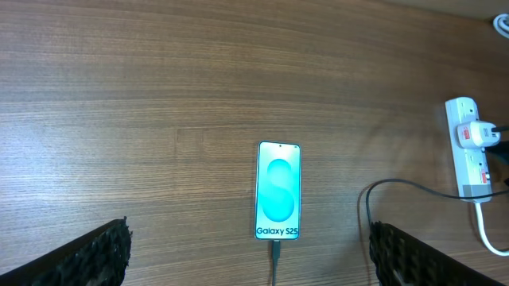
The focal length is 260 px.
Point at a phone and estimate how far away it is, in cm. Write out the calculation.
Position in the image: (278, 171)
Edge pixels: (277, 239), (279, 143)
Apparent size = √((279 - 277)² + (239 - 143)²) = 96 px
Actual size ≈ 14.5 cm
Depth = focal length × actual size / apparent size = 260 × 14.5 / 96 = 39.3 cm
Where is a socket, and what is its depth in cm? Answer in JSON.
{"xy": [471, 164], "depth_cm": 49.0}
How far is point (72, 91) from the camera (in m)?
0.35
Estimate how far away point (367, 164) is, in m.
0.46
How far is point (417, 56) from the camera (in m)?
0.54
